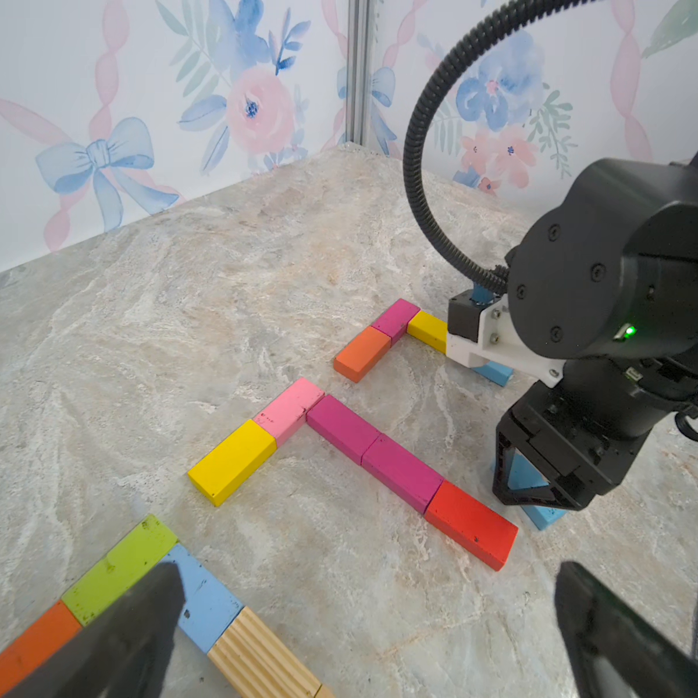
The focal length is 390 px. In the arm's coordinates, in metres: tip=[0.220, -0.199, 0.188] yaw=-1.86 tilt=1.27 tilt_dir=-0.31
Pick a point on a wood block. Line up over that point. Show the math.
Wood block: pixel (457, 512)
Where the gripper would land: (352, 696)
Offset right in the image ≈ 0.073 m
Offset up in the image ≈ 0.095 m
Image right, in the arm's axes = (cos(yaw), sin(yaw)) = (cos(-1.86), sin(-1.86)) = (-0.285, -0.958)
Image up, in the arm's axes = (-sin(yaw), cos(yaw)) = (0.958, -0.285)
Move = offset right · image right + offset up · image up = 0.073 · (-0.285, -0.958) + 0.095 · (0.958, -0.285) = (0.070, -0.097) m
Goal = tip + move = (0.220, -0.199) + (0.070, -0.097) = (0.290, -0.296) m
Length of the move = √(0.070² + (-0.097)²) = 0.120 m
Lined up to begin with (within 0.02 m)? 0.120 ≥ 0.02, so no
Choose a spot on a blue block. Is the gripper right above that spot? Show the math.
Blue block: pixel (213, 606)
Where the gripper would land: (352, 696)
Offset right in the image ≈ -0.084 m
Offset up in the image ≈ 0.037 m
Image right, in the arm's axes = (cos(yaw), sin(yaw)) = (cos(-1.86), sin(-1.86)) = (-0.285, -0.958)
Image up, in the arm's axes = (-sin(yaw), cos(yaw)) = (0.958, -0.285)
Move = offset right · image right + offset up · image up = -0.084 · (-0.285, -0.958) + 0.037 · (0.958, -0.285) = (0.059, 0.070) m
Goal = tip + move = (0.220, -0.199) + (0.059, 0.070) = (0.279, -0.129) m
Length of the move = √(0.059² + 0.070²) = 0.092 m
Lined up (within 0.02 m)? 0.092 ≥ 0.02, so no
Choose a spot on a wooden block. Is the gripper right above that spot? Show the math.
Wooden block: pixel (232, 461)
Where the gripper would land: (352, 696)
Offset right in the image ≈ -0.095 m
Offset up in the image ≈ 0.128 m
Image right, in the arm's axes = (cos(yaw), sin(yaw)) = (cos(-1.86), sin(-1.86)) = (-0.285, -0.958)
Image up, in the arm's axes = (-sin(yaw), cos(yaw)) = (0.958, -0.285)
Move = offset right · image right + offset up · image up = -0.095 · (-0.285, -0.958) + 0.128 · (0.958, -0.285) = (0.150, 0.055) m
Goal = tip + move = (0.220, -0.199) + (0.150, 0.055) = (0.370, -0.144) m
Length of the move = √(0.150² + 0.055²) = 0.160 m
Lined up (within 0.02 m)? 0.160 ≥ 0.02, so no
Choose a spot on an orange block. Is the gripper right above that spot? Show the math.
Orange block: pixel (368, 347)
Where the gripper would land: (352, 696)
Offset right in the image ≈ 0.009 m
Offset up in the image ≈ 0.252 m
Image right, in the arm's axes = (cos(yaw), sin(yaw)) = (cos(-1.86), sin(-1.86)) = (-0.285, -0.958)
Image up, in the arm's axes = (-sin(yaw), cos(yaw)) = (0.958, -0.285)
Move = offset right · image right + offset up · image up = 0.009 · (-0.285, -0.958) + 0.252 · (0.958, -0.285) = (0.239, -0.080) m
Goal = tip + move = (0.220, -0.199) + (0.239, -0.080) = (0.459, -0.279) m
Length of the move = √(0.239² + (-0.080)²) = 0.252 m
Lined up (within 0.02 m)? 0.252 ≥ 0.02, so no
